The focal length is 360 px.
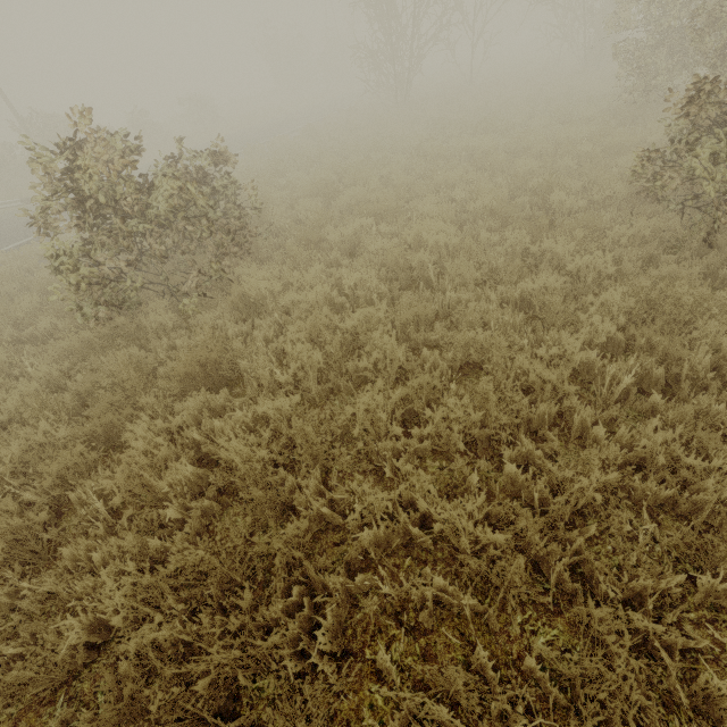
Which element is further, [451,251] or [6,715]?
[451,251]

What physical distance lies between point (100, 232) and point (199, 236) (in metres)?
1.40

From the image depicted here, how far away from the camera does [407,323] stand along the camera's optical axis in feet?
15.8

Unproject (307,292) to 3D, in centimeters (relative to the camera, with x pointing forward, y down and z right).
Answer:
(544, -106, -84)

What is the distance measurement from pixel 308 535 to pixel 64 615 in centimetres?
211

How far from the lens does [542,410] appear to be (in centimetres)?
331

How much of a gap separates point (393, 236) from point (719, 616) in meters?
6.72

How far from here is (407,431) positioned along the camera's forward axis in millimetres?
3779

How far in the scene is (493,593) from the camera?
2.57m

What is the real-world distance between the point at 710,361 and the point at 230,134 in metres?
29.9

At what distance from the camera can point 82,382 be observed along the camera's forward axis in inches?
184

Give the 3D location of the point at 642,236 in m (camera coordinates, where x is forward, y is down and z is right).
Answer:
(5.31, -1.85, 4.07)

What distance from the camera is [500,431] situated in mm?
3518

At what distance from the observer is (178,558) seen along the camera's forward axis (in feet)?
8.56

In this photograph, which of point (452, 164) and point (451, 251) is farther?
point (452, 164)

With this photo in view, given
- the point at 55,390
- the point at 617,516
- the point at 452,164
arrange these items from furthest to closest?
the point at 452,164, the point at 55,390, the point at 617,516

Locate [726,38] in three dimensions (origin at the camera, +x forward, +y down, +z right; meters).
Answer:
(6.68, -5.98, 6.67)

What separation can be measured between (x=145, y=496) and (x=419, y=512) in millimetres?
2805

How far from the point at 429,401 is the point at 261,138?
74.8 feet

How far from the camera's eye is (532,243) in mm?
5680

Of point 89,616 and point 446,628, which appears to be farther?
point 89,616

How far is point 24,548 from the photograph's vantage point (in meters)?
3.23

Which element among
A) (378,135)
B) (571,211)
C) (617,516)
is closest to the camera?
(617,516)
